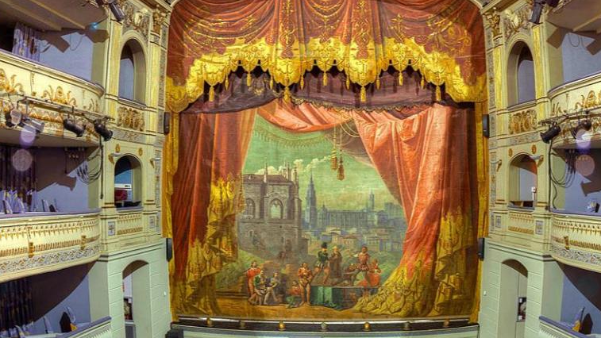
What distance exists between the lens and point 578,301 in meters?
12.6

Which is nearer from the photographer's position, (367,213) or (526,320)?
(526,320)

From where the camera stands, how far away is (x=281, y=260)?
16.4m

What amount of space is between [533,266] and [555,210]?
1.71 metres

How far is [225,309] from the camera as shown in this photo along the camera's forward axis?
16.5 metres

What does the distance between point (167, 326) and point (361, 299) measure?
6.52 metres

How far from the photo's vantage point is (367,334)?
1588 centimetres

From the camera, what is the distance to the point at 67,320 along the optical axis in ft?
43.6

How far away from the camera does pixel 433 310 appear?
16.1 m

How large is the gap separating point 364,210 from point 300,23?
21.9 feet

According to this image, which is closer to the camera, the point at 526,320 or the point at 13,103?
the point at 13,103

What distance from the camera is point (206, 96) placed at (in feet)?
55.3

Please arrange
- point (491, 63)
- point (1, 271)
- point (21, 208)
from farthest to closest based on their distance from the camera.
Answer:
point (491, 63) → point (21, 208) → point (1, 271)

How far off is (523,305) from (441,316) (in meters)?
2.63

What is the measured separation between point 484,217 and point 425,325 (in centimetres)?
410

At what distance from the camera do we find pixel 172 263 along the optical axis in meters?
16.6

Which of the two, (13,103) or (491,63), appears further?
(491,63)

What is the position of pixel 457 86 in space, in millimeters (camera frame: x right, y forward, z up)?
(5225, 15937, 2727)

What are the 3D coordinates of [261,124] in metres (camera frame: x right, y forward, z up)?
(-1.31, 16.68, 1.50)

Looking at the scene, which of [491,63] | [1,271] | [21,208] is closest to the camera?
[1,271]

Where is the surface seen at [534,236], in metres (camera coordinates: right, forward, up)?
(6.50, 13.17, -1.88)

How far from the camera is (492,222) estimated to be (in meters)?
15.6

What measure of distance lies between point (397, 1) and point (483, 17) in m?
2.88
